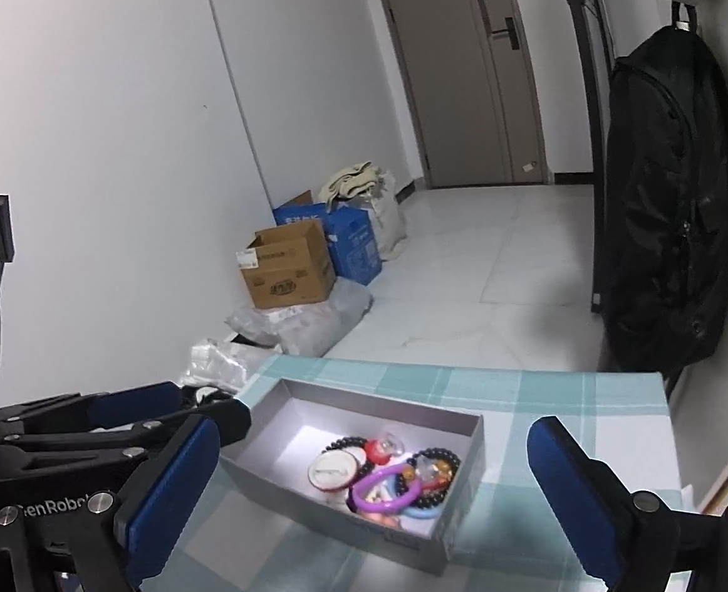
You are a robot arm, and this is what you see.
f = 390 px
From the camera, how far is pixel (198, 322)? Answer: Around 115.4cm.
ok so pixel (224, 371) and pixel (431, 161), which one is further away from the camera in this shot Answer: Pixel (431, 161).
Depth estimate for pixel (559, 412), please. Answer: Around 28.7cm.
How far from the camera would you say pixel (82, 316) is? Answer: Around 82.2cm.
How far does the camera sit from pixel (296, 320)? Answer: Around 117.1cm.
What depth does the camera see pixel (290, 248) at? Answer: Around 115.9cm.
